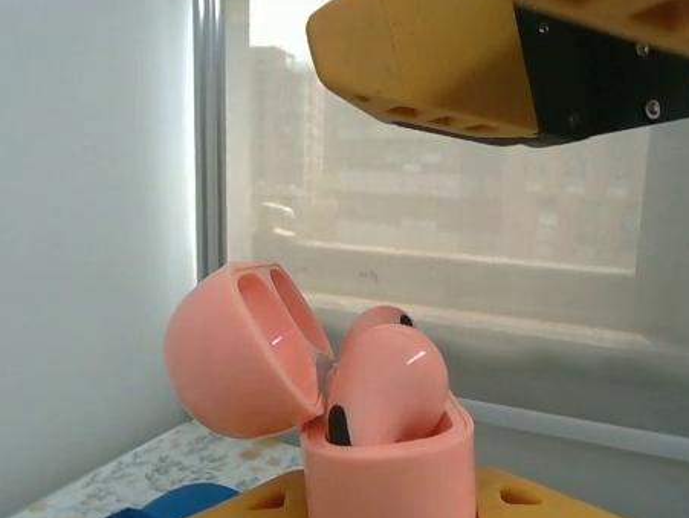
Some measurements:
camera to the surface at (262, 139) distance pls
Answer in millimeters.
864
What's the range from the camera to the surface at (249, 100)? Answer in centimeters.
86.8
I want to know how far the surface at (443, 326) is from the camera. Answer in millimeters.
790
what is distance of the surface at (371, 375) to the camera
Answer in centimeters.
7.3
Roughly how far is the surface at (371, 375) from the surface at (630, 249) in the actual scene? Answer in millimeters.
683
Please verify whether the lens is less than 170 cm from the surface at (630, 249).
Yes.
